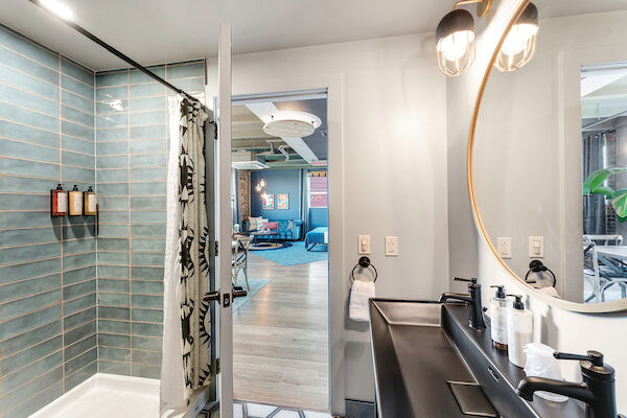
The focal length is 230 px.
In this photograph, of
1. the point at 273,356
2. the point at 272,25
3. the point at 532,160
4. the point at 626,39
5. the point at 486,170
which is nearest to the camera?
the point at 626,39

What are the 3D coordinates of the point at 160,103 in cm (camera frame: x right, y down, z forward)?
(-120, -82, 183)

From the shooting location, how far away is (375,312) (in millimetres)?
1252

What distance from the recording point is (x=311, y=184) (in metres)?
9.27

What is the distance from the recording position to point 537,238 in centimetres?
79

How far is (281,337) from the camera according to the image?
8.54 feet

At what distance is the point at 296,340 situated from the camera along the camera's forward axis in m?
2.54

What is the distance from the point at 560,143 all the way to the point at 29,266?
9.06 feet

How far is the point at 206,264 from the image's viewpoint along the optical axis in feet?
5.57

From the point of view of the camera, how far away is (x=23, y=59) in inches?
58.5

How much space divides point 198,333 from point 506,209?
6.40 ft

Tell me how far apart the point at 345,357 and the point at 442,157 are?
4.84ft

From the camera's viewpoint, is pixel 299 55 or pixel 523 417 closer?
pixel 523 417

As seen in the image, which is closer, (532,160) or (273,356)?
(532,160)

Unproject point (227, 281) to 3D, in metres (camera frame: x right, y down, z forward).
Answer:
(-0.36, 0.31, 0.98)

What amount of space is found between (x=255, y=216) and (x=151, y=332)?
306 inches

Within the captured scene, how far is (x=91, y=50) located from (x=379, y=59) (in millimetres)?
2033

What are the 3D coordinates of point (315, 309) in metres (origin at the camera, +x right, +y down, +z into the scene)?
(0.02, 1.40, 3.23)

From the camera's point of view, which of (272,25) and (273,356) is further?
(273,356)

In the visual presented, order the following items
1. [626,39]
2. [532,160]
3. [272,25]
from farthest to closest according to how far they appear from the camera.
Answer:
[272,25] > [532,160] > [626,39]

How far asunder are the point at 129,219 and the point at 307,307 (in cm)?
240

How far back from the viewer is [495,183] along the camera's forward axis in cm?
101

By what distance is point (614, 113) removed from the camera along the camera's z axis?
1.74 feet
